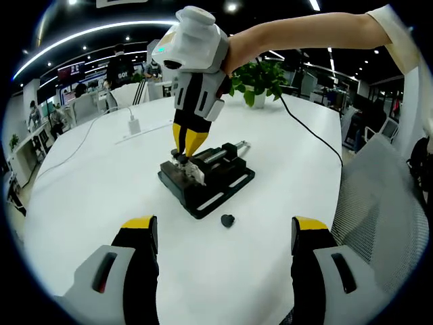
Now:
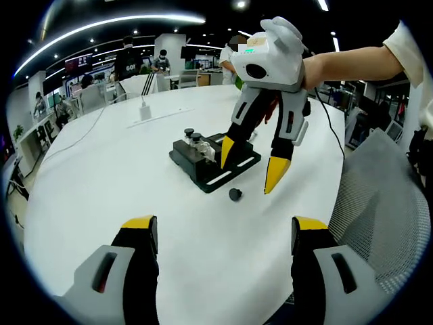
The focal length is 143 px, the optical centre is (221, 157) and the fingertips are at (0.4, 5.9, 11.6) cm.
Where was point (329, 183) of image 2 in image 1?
[328, 195]
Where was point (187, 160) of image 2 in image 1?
[175, 185]
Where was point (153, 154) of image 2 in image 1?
[142, 172]
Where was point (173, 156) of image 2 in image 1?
[162, 177]
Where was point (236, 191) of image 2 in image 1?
[228, 217]
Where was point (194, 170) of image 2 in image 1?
[183, 196]
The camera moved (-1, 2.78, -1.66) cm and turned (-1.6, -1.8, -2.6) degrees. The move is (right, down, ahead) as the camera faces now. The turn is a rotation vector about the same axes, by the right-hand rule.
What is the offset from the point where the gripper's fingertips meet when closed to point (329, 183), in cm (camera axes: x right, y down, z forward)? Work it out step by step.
In image 1: (328, 195)
Lens distortion: too large to triangulate
Depth: about 24.1 cm
Right of the camera: about 23.4 cm
Down from the camera: about 5.7 cm
From the fingertips = (right, down, depth) - fingertips = (23.4, 5.7, 24.1) - (0.4, 5.9, 11.6) = (23.0, -0.2, 12.5) cm
Between the fingers? no
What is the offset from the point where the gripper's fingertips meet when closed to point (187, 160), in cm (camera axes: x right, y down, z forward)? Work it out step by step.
In image 1: (175, 185)
Lens distortion: small
Corrected for the turn = (175, 185) rotated by (1.6, 1.8, 2.6) degrees = (179, 179)
Parallax in y = 179 - 160 = 19 px
Pixels from centre = 179 - 157 = 22 px
Depth = (focal length * move down - pixels from centre * move ahead) / parallax = (143 * 2.78 - 22 * (-1.66)) / 19 = (397.54 - (-36.52)) / 19 = 434.06 / 19 = 22.8 cm
Right of the camera = (x - centre x) * depth / focal length = (187 - 221) * 22.8 / 143 = -5.4 cm
Down from the camera = (y - centre y) * depth / focal length = (160 - 157) * 22.8 / 143 = 0.5 cm
From the fingertips = (right, down, depth) - fingertips = (-5.4, 0.5, 22.8) - (0.4, 5.9, 11.6) = (-5.8, -5.4, 11.2) cm
Between the fingers? no
